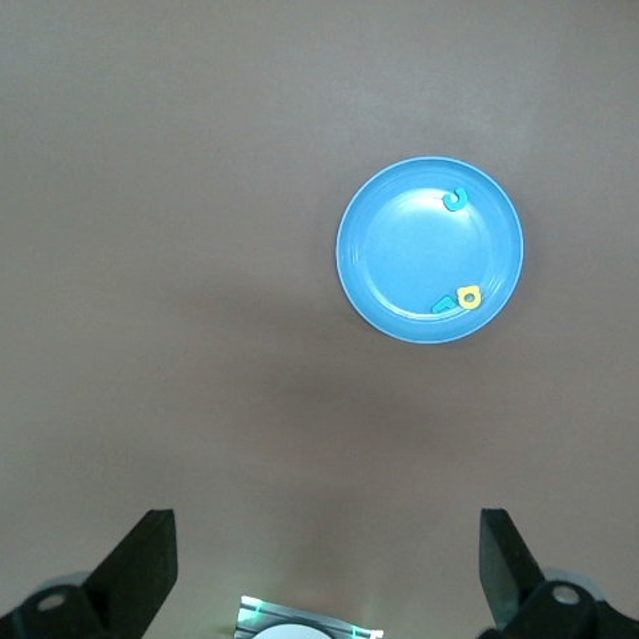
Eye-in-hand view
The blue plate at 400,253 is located 43 cm from the end effector's fingertips.
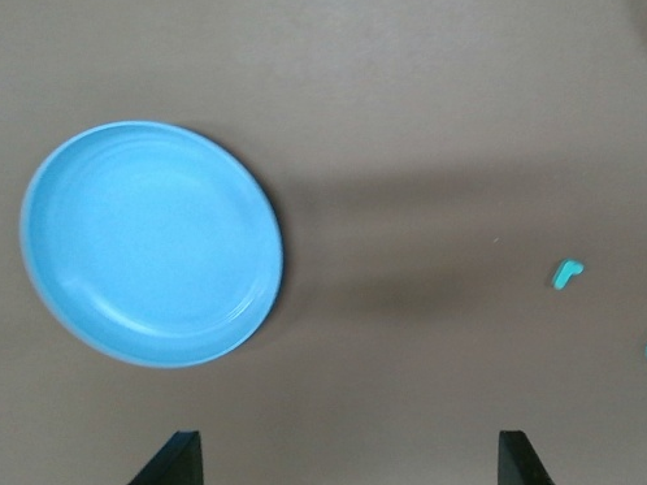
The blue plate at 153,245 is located 31 cm from the end effector's fingertips.
